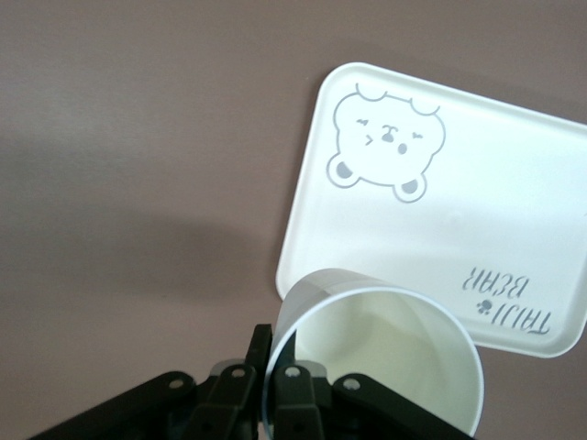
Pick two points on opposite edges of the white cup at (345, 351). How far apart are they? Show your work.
Real size ≈ 7.9 cm
Edge pixels: (270, 353), (476, 350)
Apparent size = √((476 - 270)² + (353 - 350)²) = 206 px
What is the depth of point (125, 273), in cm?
31.3
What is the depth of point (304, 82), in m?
0.303
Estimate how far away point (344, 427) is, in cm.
10.9
